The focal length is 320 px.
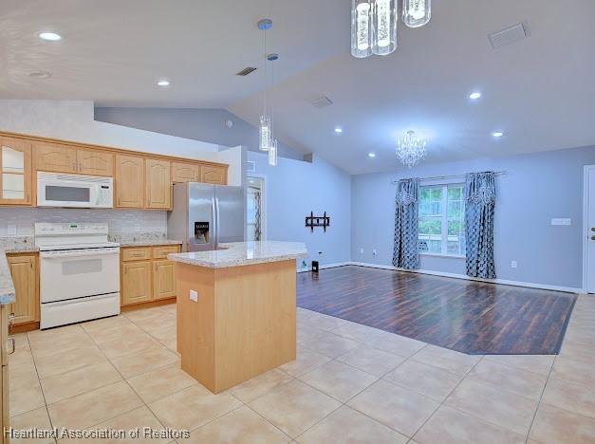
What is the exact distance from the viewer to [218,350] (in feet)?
7.52

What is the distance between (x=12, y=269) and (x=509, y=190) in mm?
7488

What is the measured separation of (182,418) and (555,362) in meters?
3.05

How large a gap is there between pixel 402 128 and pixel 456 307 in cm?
310

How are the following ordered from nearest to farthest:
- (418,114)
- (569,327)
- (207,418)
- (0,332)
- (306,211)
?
(0,332) → (207,418) → (569,327) → (418,114) → (306,211)

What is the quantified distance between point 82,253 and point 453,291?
5473 millimetres

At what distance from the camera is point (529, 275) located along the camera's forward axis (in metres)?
5.81

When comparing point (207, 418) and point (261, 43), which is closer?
point (207, 418)

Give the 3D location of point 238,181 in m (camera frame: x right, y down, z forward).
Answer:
(-0.95, -0.65, 5.16)

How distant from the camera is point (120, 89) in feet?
12.6

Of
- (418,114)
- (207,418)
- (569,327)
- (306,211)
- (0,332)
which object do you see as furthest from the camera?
(306,211)

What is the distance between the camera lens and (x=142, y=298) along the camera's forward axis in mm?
4230

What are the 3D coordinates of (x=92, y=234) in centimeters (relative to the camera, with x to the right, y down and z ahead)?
(-266, 17, 415)

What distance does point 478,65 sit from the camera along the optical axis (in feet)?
12.5

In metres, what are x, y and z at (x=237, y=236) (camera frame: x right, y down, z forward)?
(-0.93, 0.23, 4.98)

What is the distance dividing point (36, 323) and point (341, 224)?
6.28 metres

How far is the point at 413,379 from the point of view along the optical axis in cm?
248

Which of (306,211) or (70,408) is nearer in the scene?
(70,408)

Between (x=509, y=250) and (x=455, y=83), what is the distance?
3.53m

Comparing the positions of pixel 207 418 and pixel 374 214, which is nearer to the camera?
pixel 207 418

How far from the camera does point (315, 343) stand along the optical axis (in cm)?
316

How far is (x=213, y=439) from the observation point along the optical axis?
180 centimetres

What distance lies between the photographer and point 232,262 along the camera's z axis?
2209mm
